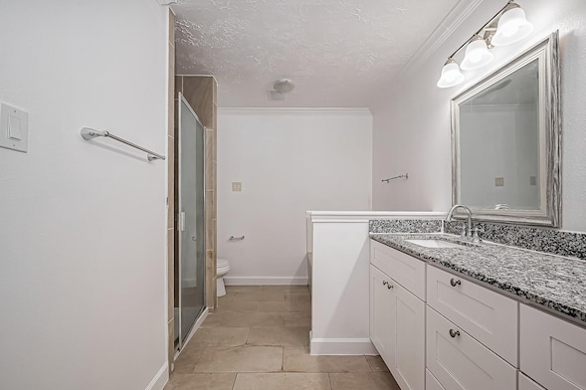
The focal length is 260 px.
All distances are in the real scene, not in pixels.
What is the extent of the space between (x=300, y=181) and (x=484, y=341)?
286 cm

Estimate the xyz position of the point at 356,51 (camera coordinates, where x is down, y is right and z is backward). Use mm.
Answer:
(-1177, 522, -2170)

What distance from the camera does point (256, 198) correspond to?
3.51m

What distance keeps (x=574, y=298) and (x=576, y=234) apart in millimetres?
646

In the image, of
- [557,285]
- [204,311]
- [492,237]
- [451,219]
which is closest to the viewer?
[557,285]

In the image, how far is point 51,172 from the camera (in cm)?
80

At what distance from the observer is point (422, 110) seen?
225 centimetres

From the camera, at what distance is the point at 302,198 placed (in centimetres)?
353

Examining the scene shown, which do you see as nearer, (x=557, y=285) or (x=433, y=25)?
(x=557, y=285)

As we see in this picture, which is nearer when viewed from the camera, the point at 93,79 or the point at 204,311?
the point at 93,79

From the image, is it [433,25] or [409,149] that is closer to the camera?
[433,25]

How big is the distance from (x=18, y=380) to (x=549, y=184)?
1999 millimetres

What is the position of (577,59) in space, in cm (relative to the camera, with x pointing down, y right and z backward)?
(-54, 114, -106)

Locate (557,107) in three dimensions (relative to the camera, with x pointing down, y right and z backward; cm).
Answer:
(-37, 113, -112)

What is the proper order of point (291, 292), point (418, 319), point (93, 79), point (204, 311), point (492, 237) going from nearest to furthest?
point (93, 79)
point (418, 319)
point (492, 237)
point (204, 311)
point (291, 292)

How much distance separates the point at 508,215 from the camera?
1.37 metres

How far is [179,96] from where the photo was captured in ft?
5.98

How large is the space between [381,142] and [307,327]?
89.1 inches

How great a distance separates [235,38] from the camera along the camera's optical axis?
6.64 ft

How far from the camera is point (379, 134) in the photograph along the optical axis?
3298 millimetres

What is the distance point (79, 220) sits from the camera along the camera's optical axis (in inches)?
35.6

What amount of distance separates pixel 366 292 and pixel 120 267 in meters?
1.50

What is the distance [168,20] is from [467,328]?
87.2 inches
